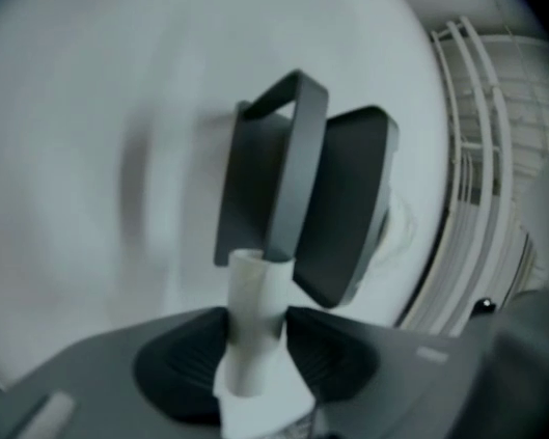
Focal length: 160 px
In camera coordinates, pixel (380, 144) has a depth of 3.8 in.
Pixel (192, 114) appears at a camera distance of 4.3 in.
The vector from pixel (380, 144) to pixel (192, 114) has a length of 5.8 in.
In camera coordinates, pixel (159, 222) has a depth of 4.4 in.
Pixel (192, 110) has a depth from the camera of 4.3 in.
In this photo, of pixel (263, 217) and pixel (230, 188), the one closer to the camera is pixel (230, 188).
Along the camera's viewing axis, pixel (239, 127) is 5.2 in out.
